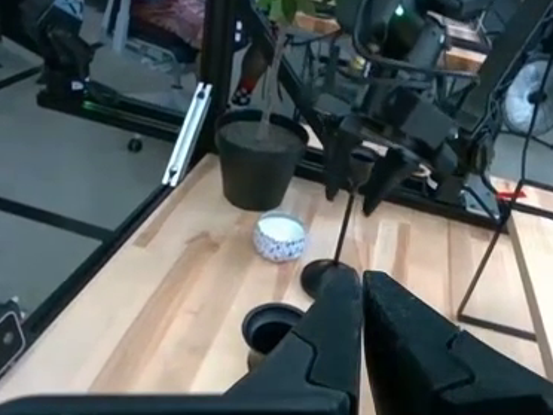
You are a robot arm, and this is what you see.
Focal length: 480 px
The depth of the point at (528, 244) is 41 centimetres.
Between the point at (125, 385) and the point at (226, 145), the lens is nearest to the point at (125, 385).
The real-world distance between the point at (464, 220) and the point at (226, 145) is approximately 36 centimetres.
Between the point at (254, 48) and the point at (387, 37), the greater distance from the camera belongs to the point at (254, 48).
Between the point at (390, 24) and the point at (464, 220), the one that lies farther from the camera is the point at (464, 220).
